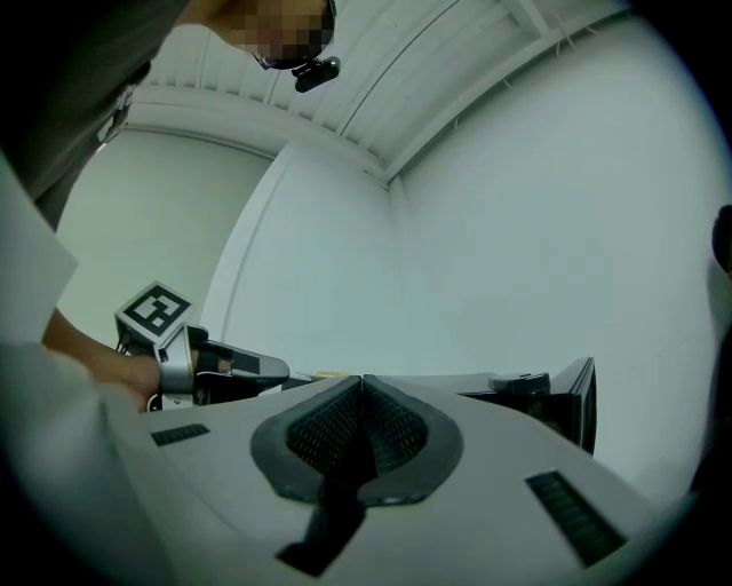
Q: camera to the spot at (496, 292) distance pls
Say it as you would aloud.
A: Sixty-eight centimetres.
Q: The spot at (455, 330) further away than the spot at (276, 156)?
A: No.
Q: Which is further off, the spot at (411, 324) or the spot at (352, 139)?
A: The spot at (352, 139).
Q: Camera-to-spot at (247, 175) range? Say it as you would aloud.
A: Ninety-nine centimetres.
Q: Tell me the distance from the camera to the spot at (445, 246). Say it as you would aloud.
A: Ninety-seven centimetres.
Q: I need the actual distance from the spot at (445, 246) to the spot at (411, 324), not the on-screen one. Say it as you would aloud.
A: Fifty-one centimetres.
